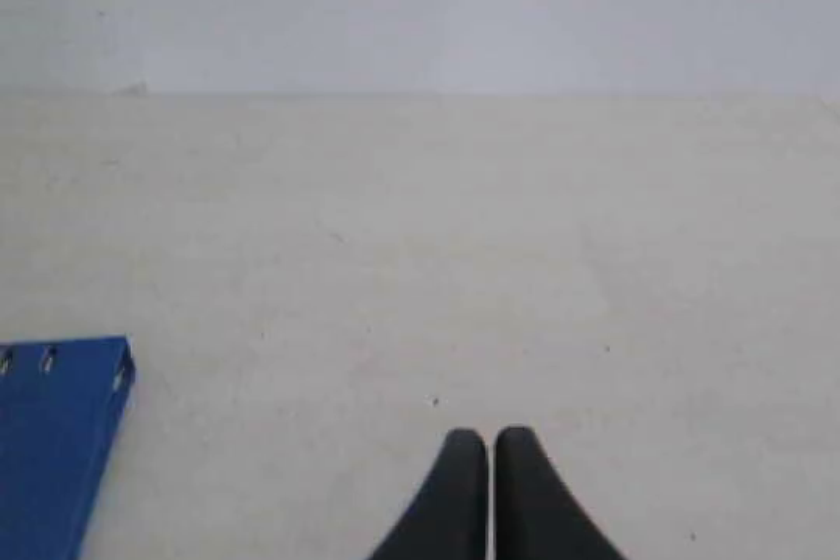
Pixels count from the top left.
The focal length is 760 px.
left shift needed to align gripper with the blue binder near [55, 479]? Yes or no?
yes
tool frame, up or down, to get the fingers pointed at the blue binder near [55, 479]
down
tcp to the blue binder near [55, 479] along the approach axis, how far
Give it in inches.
6.7
